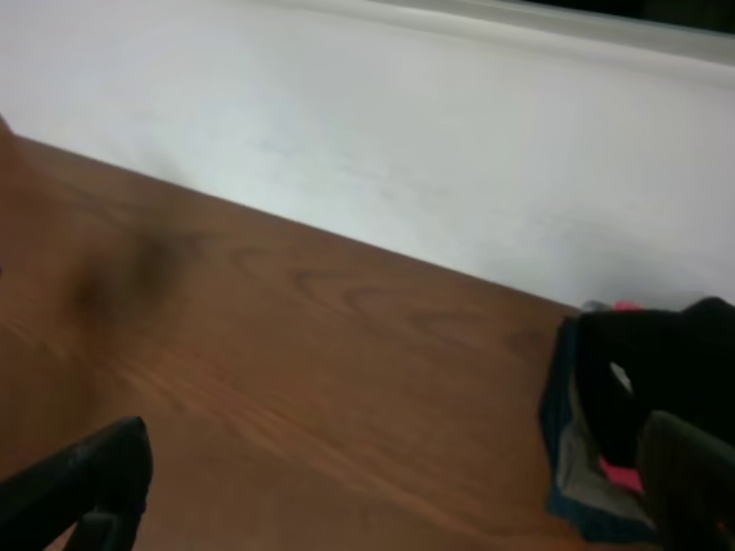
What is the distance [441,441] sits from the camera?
1.962 ft

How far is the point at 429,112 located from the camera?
0.580 meters

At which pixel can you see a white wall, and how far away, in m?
(440, 138), 0.600 m

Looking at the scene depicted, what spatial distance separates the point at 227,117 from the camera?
2.399 feet

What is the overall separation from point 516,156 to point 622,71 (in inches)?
5.65

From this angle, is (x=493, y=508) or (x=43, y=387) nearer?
(x=493, y=508)

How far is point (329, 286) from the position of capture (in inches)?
29.86

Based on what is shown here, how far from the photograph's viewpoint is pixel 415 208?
701 mm

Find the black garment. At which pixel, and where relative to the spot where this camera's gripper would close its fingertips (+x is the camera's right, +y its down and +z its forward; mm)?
(726, 381), offset (345, 69, 369)

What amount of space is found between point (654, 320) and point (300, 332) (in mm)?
444

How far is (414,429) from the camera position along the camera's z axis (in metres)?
0.609

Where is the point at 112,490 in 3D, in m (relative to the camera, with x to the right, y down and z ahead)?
(-0.043, 0.036, 0.086)

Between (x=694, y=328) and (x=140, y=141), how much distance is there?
34.17 inches

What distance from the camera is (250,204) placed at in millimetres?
868

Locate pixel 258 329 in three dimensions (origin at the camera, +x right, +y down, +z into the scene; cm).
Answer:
(-15.4, 7.7, 71.3)

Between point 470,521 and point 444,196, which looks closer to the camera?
point 470,521

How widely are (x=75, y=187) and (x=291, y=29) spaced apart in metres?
0.580

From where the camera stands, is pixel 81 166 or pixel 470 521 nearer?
pixel 470 521

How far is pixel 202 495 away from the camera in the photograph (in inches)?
22.42
